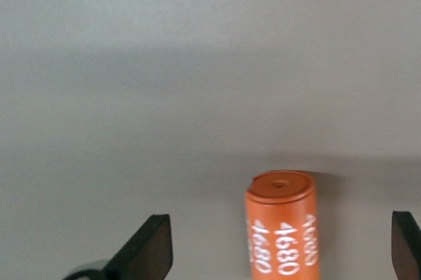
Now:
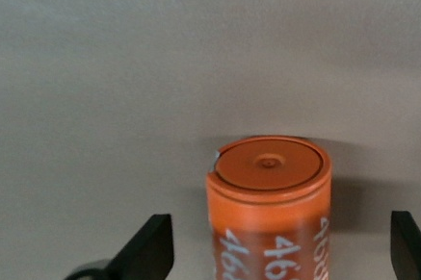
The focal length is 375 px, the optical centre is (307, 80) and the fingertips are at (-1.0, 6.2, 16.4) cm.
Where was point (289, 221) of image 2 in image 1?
[289, 214]
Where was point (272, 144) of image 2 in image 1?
[282, 175]
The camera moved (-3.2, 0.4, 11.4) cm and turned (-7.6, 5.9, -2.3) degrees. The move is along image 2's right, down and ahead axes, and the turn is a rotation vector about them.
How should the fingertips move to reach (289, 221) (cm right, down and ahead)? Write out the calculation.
Same point in image 1: (289, 214)
Lens distortion: small
Without the rotation = (289, 214) rotated by (7.6, -5.9, 2.3) degrees = (247, 160)
Shift in y = 160 − 221 = -61 px
Pixels from centre = 160 − 80 = 80 px
Depth = (focal length × move down − pixels from centre × move ahead) ÷ shift = (375 × 0.4 − 80 × 11.4) ÷ (-61) = (150 − 912) ÷ (-61) = -762 ÷ (-61) = 12.5 cm
Right of the camera = (x − centre x) × depth ÷ focal length = (289 − 307) × 12.5 ÷ 375 = -0.6 cm
Down from the camera = (y − centre y) × depth ÷ focal length = (221 − 80) × 12.5 ÷ 375 = 4.7 cm
Offset = (right, down, depth) − fingertips = (-0.6, 4.7, 12.5) − (-1.0, 6.2, 16.4) = (0.4, -1.5, -3.9) cm
Between the fingers? maybe
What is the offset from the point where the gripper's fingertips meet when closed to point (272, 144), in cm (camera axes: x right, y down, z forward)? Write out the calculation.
Same point in image 1: (282, 175)
Lens distortion: small
Without the rotation = (282, 175) rotated by (7.6, -5.9, 2.3) degrees = (241, 122)
Shift in x = 241 − 272 = -31 px
Pixels from centre = 241 − 307 = -66 px
Depth = (focal length × move right − pixels from centre × move ahead) ÷ shift = (375 × (-3.2) − (-66) × 11.4) ÷ (-31) = (-1200 − (-752.4)) ÷ (-31) = -447.6 ÷ (-31) = 14.4 cm
Right of the camera = (x − centre x) × depth ÷ focal length = (272 − 307) × 14.4 ÷ 375 = -1.3 cm
Down from the camera = (y − centre y) × depth ÷ focal length = (144 − 80) × 14.4 ÷ 375 = 2.5 cm
Offset = (right, down, depth) − fingertips = (-1.3, 2.5, 14.4) − (-1.0, 6.2, 16.4) = (-0.3, -3.7, -2.0) cm
Between the fingers? no
